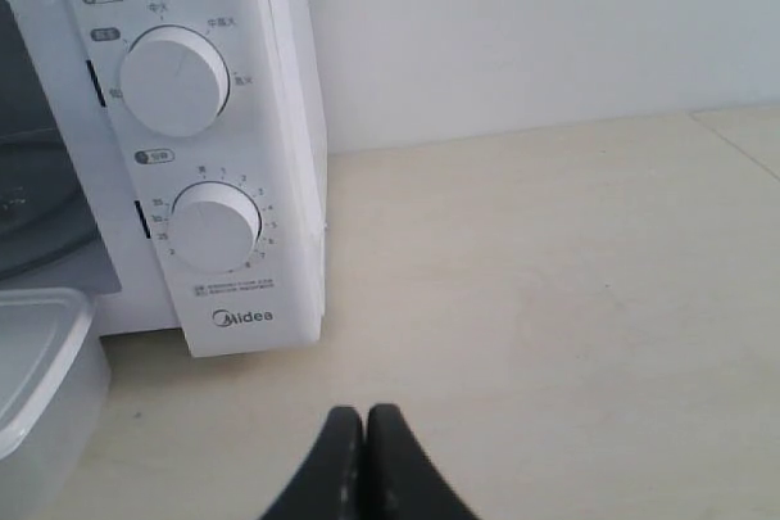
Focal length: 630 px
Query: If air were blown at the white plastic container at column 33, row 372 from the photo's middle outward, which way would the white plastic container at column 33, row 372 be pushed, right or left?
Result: left
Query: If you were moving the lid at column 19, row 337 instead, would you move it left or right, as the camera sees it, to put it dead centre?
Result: right
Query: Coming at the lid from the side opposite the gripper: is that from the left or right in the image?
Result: left
